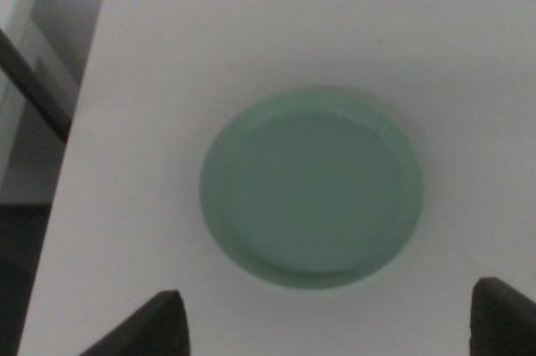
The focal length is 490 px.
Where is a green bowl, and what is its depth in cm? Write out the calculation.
Location: (309, 188)
Edge pixels: (214, 238), (408, 141)
Span in pixels = √((408 − 214)² + (238 − 141)²) = 217 px
Real span ≈ 18.5 cm
Depth = focal length × real span / span in pixels = 490 × 18.5 / 217 = 41.8 cm
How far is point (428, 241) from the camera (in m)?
0.397
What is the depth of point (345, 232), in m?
0.398
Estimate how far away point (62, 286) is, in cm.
37.7
